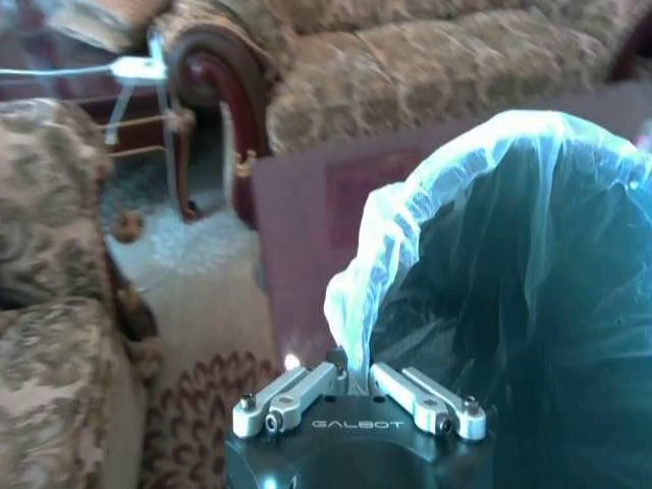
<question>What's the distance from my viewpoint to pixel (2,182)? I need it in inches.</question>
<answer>25.5 in</answer>
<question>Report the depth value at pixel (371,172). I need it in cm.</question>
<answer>83.9 cm</answer>
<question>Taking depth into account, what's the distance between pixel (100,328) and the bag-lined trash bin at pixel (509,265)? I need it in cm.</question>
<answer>76.5 cm</answer>
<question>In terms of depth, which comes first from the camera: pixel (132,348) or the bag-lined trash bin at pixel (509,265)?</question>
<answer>the bag-lined trash bin at pixel (509,265)</answer>
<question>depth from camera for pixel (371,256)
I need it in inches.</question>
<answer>6.5 in</answer>
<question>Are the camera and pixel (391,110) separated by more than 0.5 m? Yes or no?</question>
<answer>yes</answer>
